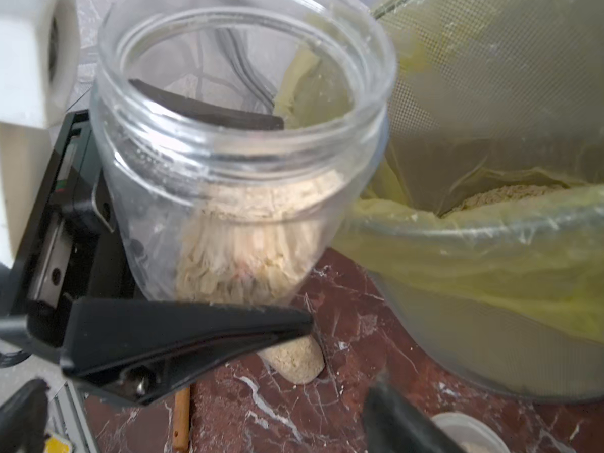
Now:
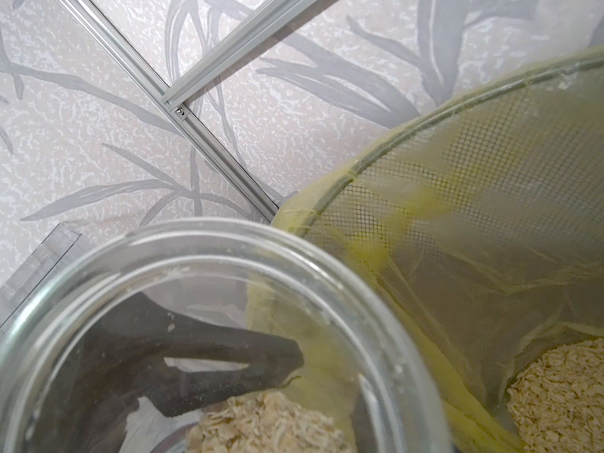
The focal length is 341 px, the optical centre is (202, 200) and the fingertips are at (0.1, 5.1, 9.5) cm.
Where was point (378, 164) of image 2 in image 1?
[385, 17]
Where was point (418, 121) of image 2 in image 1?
out of view
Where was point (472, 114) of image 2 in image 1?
out of view
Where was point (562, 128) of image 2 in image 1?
out of view
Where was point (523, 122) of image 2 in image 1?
out of view
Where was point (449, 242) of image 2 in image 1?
[423, 95]
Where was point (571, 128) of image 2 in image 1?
out of view
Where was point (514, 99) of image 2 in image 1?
out of view
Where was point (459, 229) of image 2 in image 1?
[433, 83]
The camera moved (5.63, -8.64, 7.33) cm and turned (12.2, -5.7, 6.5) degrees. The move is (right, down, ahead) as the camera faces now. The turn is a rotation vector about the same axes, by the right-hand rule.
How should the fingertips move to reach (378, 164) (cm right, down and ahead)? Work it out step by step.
In image 1: (385, 17)
Lens distortion: small, but non-square pixels can throw off triangulation
Depth: about 25.7 cm
Right of the camera: about 13.2 cm
Down from the camera: about -2.5 cm
Offset = (right, down, depth) - fingertips = (13.2, -2.5, 25.7) - (0.1, 5.1, 9.5) = (13.1, -7.6, 16.2) cm
Would closing now pinch that exact spot? no
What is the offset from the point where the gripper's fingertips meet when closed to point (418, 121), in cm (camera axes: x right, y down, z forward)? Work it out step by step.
In image 1: out of view, so can't triangulate
Depth: about 24.1 cm
Right of the camera: about 15.3 cm
Down from the camera: about -5.2 cm
Offset = (right, down, depth) - fingertips = (15.3, -5.2, 24.1) - (0.1, 5.1, 9.5) = (15.2, -10.3, 14.6) cm
Would closing now pinch that exact spot? no
